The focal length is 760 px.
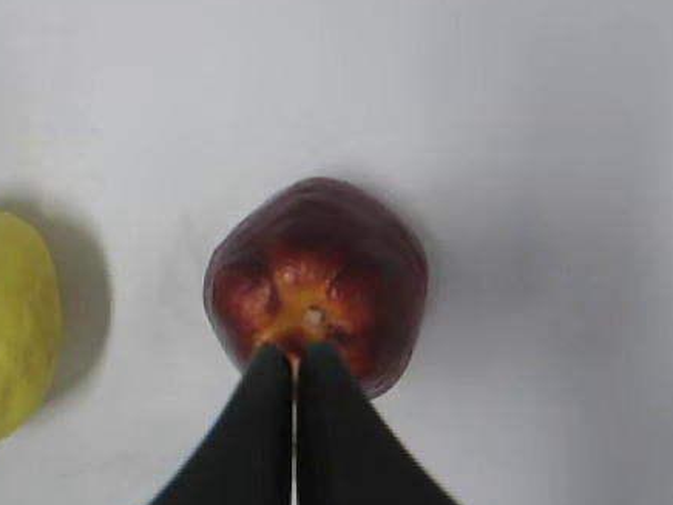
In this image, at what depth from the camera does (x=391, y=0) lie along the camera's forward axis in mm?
255

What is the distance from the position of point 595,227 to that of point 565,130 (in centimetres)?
3.6

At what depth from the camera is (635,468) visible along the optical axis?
0.289 meters

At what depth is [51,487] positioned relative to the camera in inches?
11.08

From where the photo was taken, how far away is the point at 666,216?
273mm

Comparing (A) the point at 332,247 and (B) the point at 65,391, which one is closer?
(A) the point at 332,247

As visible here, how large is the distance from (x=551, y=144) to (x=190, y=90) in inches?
4.96

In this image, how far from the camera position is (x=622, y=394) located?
28.4 cm

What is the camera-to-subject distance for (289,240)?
0.704 feet

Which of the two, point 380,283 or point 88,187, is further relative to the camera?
point 88,187

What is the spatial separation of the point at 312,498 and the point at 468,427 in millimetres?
200

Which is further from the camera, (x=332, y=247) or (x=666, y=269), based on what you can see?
(x=666, y=269)

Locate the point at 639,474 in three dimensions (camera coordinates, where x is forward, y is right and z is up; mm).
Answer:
(290, 113, -83)

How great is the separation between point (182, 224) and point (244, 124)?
0.042 metres

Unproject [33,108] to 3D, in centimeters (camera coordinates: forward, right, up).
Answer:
(25.7, -10.4, 4.9)

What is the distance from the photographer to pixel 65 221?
10.41 inches

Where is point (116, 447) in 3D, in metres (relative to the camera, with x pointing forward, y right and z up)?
(0.280, -0.082, -0.072)

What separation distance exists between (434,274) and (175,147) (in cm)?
10.2

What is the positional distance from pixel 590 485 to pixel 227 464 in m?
0.240

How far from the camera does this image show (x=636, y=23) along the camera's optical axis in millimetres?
260

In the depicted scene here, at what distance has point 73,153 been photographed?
0.260 metres
